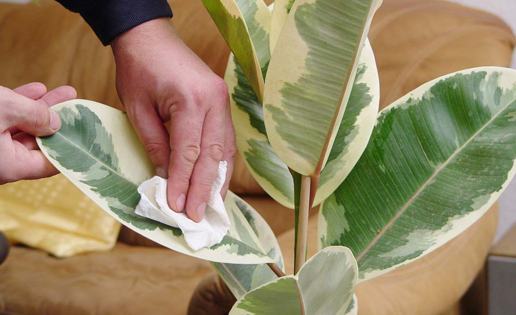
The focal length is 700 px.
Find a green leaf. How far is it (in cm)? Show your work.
Location: (121, 172)
Endpoints: (53, 108), (272, 261)
Size in the image = √((272 - 53)² + (261 - 108)²) = 267 px
True size ≈ 20.5 cm
Distance from the camera = focal length · true size / size in the image = 700 · 20.5 / 267 = 53.7 cm
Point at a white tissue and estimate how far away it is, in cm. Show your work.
Location: (180, 219)
Endpoints: (137, 191), (229, 225)
Size in the image = √((229 - 137)² + (225 - 191)²) = 98 px
True size ≈ 7.4 cm
Distance from the camera = focal length · true size / size in the image = 700 · 7.4 / 98 = 52.9 cm
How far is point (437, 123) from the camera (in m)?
0.541
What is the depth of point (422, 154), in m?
0.545
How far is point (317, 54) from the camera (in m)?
0.466
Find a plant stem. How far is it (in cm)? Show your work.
Location: (302, 224)
Endpoints: (296, 273), (306, 176)
Size in the image = √((306 - 296)² + (273 - 176)²) = 98 px
True size ≈ 7.7 cm
Distance from the camera = focal length · true size / size in the image = 700 · 7.7 / 98 = 55.0 cm
